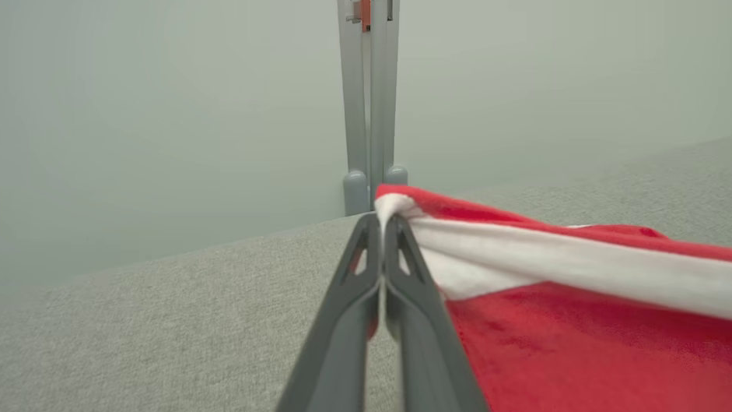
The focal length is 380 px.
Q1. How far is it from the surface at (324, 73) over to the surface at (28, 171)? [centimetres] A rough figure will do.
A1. ~40 centimetres

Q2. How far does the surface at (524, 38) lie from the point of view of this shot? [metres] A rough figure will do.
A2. ~0.57 metres

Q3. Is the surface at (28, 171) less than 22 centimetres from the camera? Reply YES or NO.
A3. NO

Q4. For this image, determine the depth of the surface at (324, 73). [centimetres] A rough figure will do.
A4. ~52 centimetres

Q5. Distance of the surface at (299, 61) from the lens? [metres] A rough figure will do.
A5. ~0.50 metres

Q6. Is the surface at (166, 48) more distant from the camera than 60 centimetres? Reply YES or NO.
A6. NO

